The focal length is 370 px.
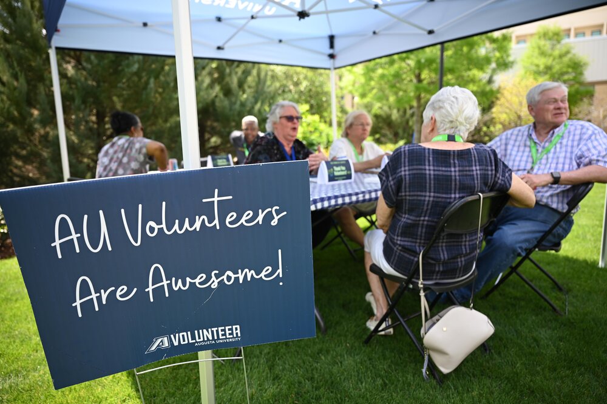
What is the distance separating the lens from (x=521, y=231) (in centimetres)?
233

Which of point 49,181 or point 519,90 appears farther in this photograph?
point 519,90

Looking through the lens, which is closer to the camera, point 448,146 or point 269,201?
point 269,201

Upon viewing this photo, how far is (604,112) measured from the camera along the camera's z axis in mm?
14164

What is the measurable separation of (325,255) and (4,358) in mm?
2547

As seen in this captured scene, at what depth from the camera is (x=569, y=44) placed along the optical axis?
20125 mm

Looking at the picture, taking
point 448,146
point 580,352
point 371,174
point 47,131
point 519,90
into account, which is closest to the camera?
point 448,146

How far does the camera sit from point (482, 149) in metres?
1.62

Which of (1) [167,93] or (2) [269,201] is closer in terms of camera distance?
(2) [269,201]

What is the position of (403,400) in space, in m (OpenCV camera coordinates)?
(0.45, 0.89, 1.65)

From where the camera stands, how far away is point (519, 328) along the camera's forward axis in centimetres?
221

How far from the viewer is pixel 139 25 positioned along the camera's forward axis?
3.97 m

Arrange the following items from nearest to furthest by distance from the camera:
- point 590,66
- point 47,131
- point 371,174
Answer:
point 371,174 < point 47,131 < point 590,66

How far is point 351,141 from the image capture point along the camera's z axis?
3.54 meters

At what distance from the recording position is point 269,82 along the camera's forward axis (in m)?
9.58

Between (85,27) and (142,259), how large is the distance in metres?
3.84

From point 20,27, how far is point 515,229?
7.19 meters

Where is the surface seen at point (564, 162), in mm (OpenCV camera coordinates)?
(1723, -261, 2422)

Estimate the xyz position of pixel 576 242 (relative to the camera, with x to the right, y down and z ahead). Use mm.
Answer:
(2815, 419, 3773)

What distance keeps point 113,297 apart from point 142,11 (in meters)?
3.79

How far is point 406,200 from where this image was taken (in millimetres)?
1656

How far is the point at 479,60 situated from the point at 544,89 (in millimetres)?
10518

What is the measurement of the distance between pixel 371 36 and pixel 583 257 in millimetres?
3334
